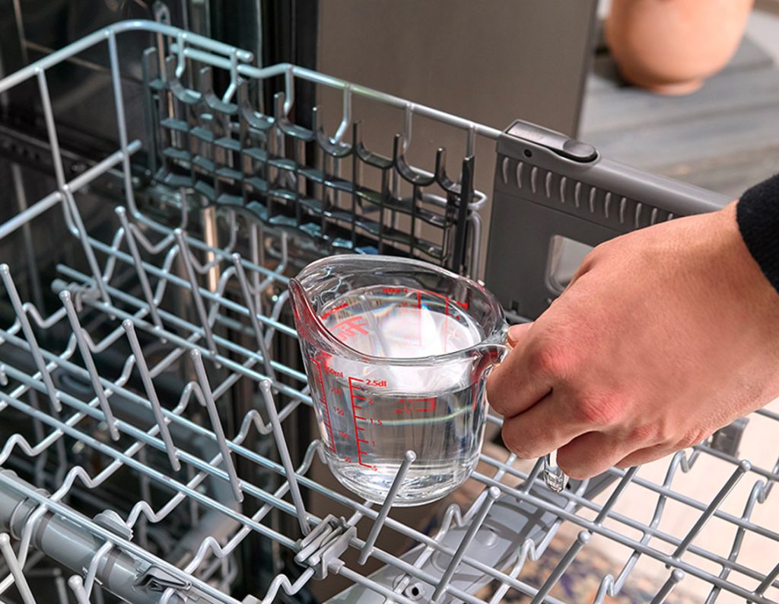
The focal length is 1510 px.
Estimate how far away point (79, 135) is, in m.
0.900
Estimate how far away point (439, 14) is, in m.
0.888
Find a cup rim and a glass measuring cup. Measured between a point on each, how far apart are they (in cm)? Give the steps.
Cup rim: at (405, 361), depth ≈ 60.0 cm
Glass measuring cup: at (396, 369), depth ≈ 60.9 cm
Gap across the image ≈ 0.5 cm
Depth gap = 60.9 - 60.0 = 0.9 cm
Total distance = sqrt(gap across the image^2 + depth gap^2) = sqrt(0.5^2 + 0.9^2) = 1.0 cm
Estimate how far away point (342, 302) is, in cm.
67.0
